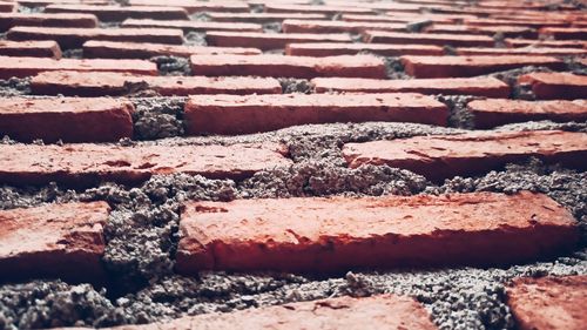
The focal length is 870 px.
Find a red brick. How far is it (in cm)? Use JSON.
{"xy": [370, 231], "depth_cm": 45.5}
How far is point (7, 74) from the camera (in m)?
0.58
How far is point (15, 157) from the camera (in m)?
0.49
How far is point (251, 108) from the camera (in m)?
0.55
